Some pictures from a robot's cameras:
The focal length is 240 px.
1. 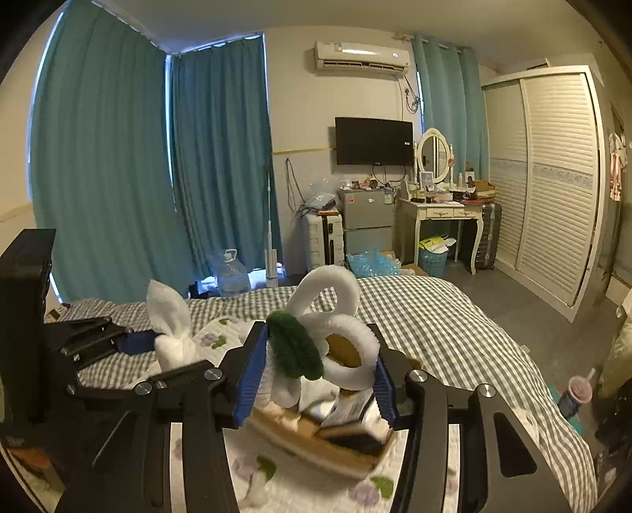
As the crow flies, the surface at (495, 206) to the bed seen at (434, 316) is 201 centimeters.
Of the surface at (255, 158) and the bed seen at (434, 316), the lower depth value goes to the bed seen at (434, 316).
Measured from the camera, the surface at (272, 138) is 192 centimeters away.
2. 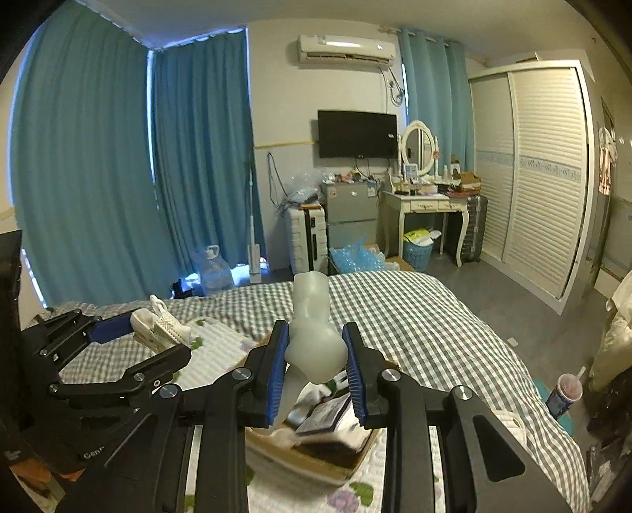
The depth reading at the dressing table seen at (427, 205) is 185 centimeters.
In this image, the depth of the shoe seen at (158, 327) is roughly 14 centimeters.
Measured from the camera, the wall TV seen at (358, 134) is 188 centimeters away.
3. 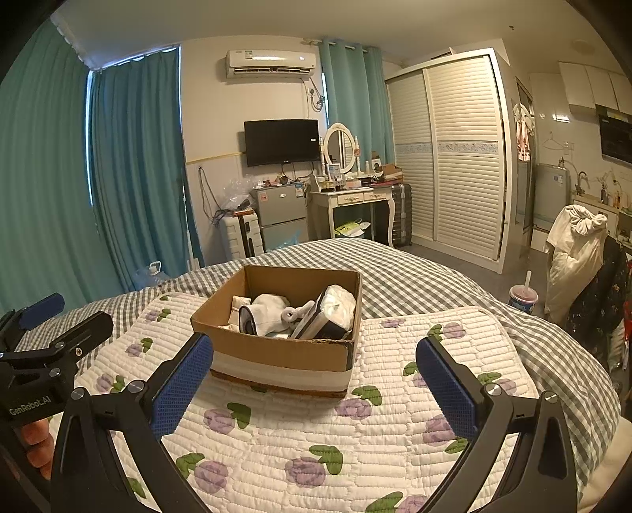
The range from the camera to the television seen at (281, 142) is 205 centimeters.
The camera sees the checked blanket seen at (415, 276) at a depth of 54 centimeters.
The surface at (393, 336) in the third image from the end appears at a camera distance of 51 centimeters.
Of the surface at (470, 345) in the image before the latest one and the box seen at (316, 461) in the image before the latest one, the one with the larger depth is the surface at (470, 345) in the image before the latest one.
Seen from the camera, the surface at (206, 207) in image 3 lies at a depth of 199 centimeters.
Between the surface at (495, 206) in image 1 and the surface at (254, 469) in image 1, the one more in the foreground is the surface at (254, 469) in image 1.
